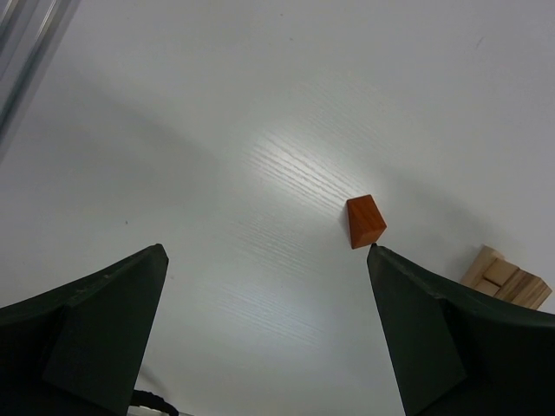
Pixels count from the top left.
Euclidean distance the point at <272, 214> to the loose orange wedge @ <365, 220> - 98 millimetres
Euclidean distance the point at <107, 182> to the point at <164, 259> - 190 millimetres
Euclidean distance the point at <185, 177> to the point at <49, 119> - 117 millimetres
Euclidean distance the point at <281, 204> to the point at <215, 316> - 138 millimetres
farther from lens, the point at <49, 119> or the loose orange wedge @ <365, 220> - the loose orange wedge @ <365, 220>
